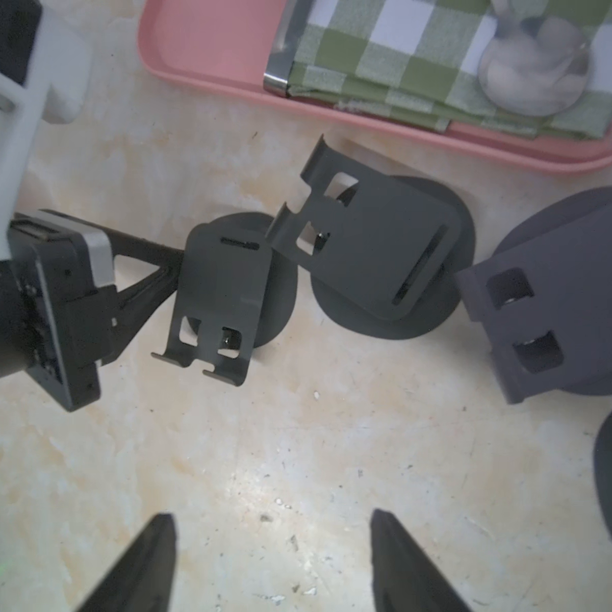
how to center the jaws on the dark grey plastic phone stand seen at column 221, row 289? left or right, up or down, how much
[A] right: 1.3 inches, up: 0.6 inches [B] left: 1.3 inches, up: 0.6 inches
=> B
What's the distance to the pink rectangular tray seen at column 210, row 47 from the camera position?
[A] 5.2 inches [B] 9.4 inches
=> B
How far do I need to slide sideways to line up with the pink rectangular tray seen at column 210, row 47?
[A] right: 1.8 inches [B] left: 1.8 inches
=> B
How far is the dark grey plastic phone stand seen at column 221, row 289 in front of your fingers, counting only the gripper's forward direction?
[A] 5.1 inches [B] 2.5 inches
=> A
